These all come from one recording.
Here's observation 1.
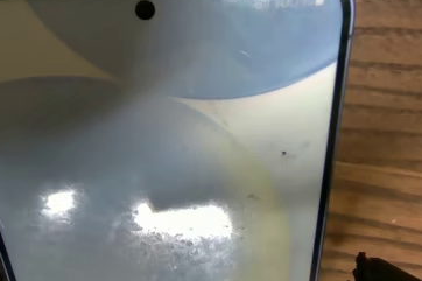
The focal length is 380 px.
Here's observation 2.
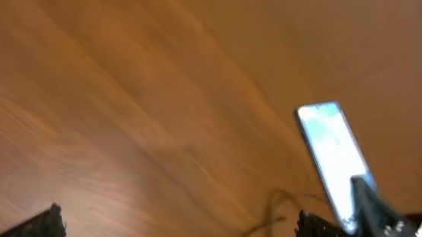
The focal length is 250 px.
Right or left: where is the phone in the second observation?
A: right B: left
A
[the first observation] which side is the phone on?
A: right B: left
B
